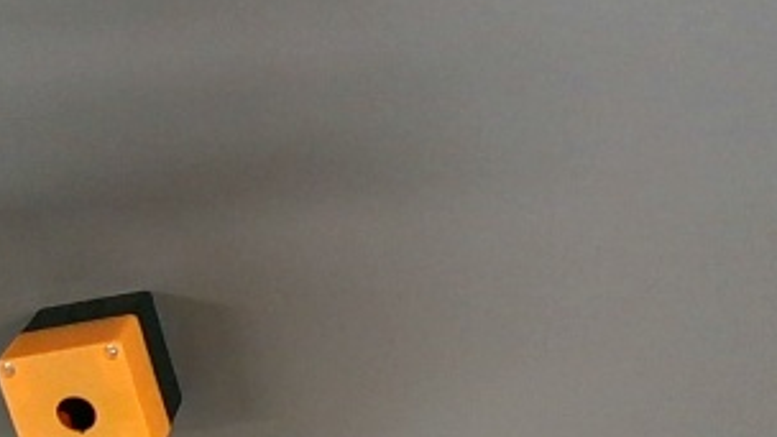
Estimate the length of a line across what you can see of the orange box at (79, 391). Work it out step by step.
True span ≈ 9.1 cm
Endpoints: (6, 406), (171, 373)
Span in pixels = sqrt((171 - 6)^2 + (406 - 373)^2) = 168 px
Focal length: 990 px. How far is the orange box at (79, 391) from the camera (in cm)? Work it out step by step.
Depth = focal length * true span / span in pixels = 990 * 9.1 / 168 = 53.6 cm
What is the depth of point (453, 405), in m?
0.606
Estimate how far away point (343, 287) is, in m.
0.584
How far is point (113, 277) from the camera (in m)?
0.583
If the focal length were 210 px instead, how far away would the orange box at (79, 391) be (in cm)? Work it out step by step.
Depth = focal length * true span / span in pixels = 210 * 9.1 / 168 = 11.4 cm
